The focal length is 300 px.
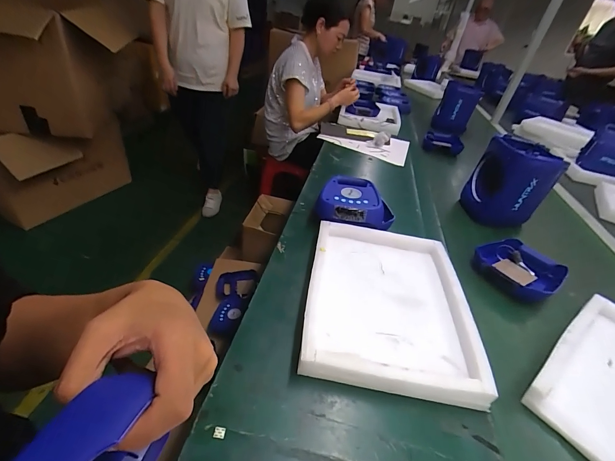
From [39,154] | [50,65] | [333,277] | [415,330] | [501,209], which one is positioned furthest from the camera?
[39,154]

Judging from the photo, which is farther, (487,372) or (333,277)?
(333,277)

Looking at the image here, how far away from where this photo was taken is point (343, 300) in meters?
0.55

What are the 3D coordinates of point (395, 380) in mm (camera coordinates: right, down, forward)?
(125, 213, 433)

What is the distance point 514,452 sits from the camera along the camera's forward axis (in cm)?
45.6

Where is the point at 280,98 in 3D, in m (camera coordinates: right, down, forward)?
(-0.127, -0.630, 1.444)

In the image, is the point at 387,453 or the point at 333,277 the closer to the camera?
the point at 387,453

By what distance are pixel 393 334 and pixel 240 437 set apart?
28.0 centimetres

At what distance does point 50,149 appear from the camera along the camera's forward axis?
137.2 cm

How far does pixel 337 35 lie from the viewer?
4.751ft

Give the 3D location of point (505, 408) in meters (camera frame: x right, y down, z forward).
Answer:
(0.318, 0.286, 0.489)

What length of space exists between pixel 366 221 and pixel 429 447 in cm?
44.0

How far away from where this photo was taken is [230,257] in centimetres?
154.4

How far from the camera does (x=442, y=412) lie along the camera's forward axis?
0.45 meters

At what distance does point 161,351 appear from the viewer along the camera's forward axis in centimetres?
20.6

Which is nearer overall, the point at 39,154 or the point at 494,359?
the point at 494,359

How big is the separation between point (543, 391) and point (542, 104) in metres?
2.17

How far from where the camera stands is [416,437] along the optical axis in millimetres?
413

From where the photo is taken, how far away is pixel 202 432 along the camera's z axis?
0.38m

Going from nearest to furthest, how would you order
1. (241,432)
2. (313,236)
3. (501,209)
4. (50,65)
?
(241,432) → (313,236) → (501,209) → (50,65)

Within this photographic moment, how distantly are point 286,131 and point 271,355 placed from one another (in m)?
1.30

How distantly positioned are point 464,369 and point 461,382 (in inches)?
2.24

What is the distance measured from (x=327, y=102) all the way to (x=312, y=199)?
77.7cm
